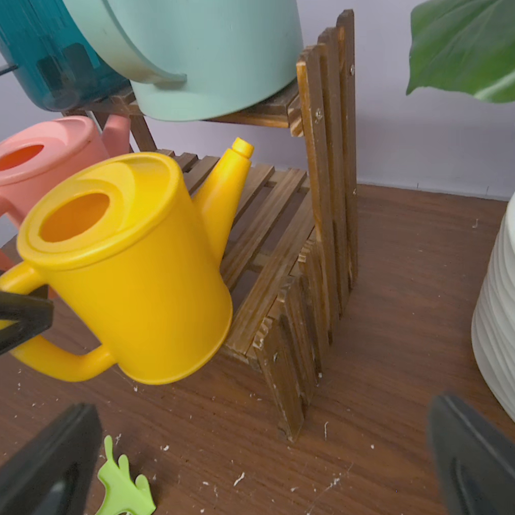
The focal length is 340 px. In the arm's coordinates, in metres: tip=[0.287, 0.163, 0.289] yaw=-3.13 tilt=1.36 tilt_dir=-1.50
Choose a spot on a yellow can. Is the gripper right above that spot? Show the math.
Yellow can: at (128, 264)
Going straight down, the gripper lands: below the image
Offset right in the image ≈ -0.071 m
Offset up in the image ≈ 0.086 m
Image right, in the arm's axes = (cos(yaw), sin(yaw)) = (cos(-3.13), sin(-3.13)) = (-1.000, -0.012)
Image up, in the arm's axes = (-sin(yaw), cos(yaw)) = (0.012, -1.000)
Move = offset right × image right + offset up × image up = -0.071 × (-1.000, -0.012) + 0.086 × (0.012, -1.000) = (0.072, -0.085) m
Goal = tip + move = (0.287, 0.163) + (0.072, -0.085) = (0.359, 0.078) m
Length of the move = √(0.072² + (-0.085)²) = 0.111 m
Lined up (within 0.02 m)? 0.111 ≥ 0.02, so no
